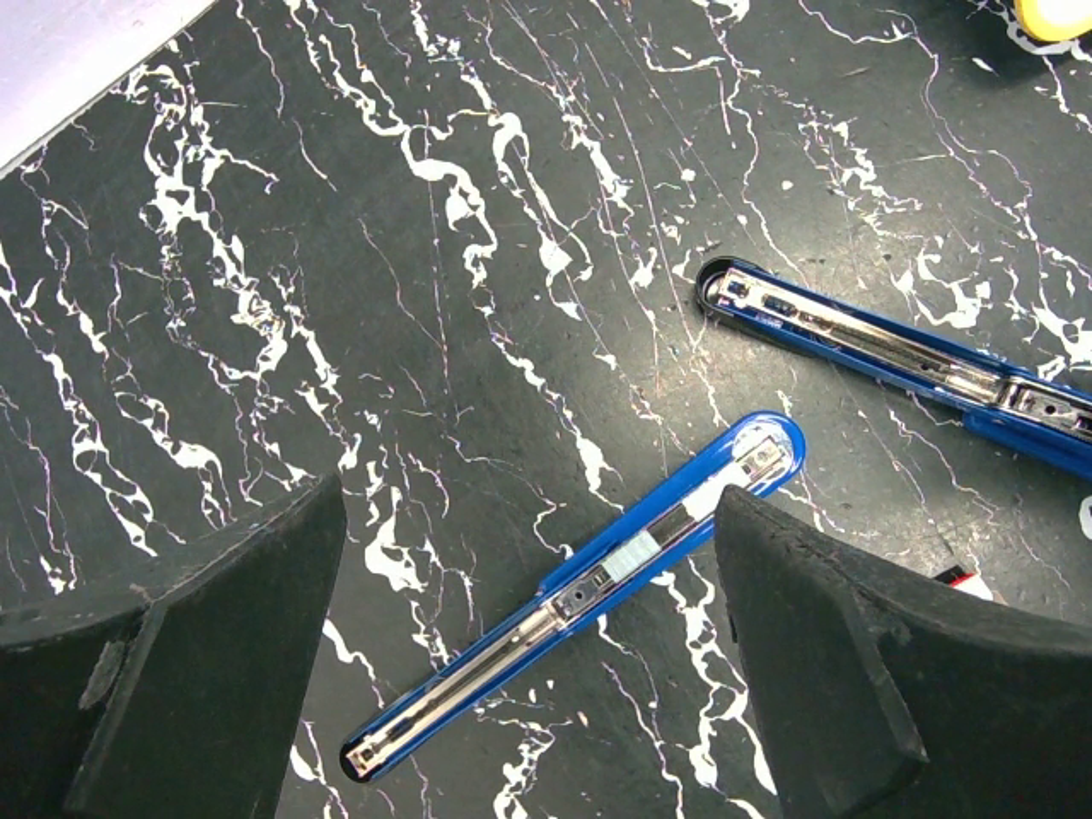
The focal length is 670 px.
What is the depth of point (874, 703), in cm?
7.8
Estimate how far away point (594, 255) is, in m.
0.351
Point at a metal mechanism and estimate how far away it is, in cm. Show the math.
Pixel: (574, 598)
Edges: (348, 773), (783, 435)
Size in the image = √((783 − 348)² + (773 − 435)²) = 551 px
Actual size ≈ 27.6 cm
Depth = focal length × actual size / size in the image = 670 × 27.6 / 551 = 33.6 cm
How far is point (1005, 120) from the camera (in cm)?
31.1
